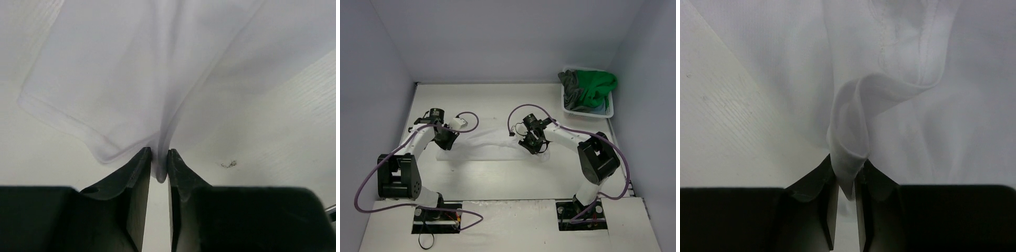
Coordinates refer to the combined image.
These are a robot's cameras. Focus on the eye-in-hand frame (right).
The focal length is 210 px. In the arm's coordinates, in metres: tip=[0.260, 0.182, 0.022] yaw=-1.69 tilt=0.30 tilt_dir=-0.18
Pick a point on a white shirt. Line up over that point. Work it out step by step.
White shirt: at (849, 126)
Going straight down, the gripper lands at: (846, 154)
Gap right in the picture ≈ 0.003 m
Gap up in the picture ≈ 0.017 m
Picture right, in the arm's axes = (cos(yaw), sin(yaw)) = (cos(-1.69), sin(-1.69)) = (-0.119, -0.993)
Picture up, in the arm's axes = (-sin(yaw), cos(yaw)) = (0.993, -0.119)
Move = gap right × picture right + gap up × picture up = 0.003 × (-0.119, -0.993) + 0.017 × (0.993, -0.119) = (0.017, -0.005) m
Goal = tip + move = (0.260, 0.182) + (0.017, -0.005) = (0.277, 0.177) m
Distance to move = √(0.017² + (-0.005)²) = 0.018 m
Lined up before moving (within 0.02 m)? 0.018 < 0.02, so yes
